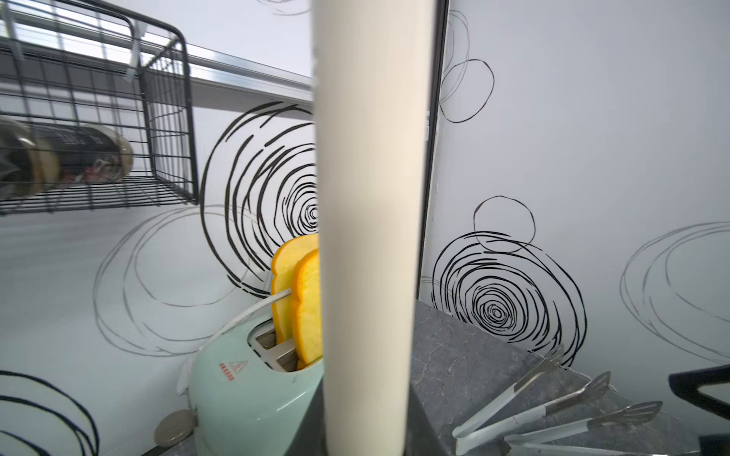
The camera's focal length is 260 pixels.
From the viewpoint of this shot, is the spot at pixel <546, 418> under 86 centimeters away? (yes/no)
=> yes
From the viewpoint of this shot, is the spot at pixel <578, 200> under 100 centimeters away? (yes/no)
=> yes
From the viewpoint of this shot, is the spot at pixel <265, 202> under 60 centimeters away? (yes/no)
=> yes
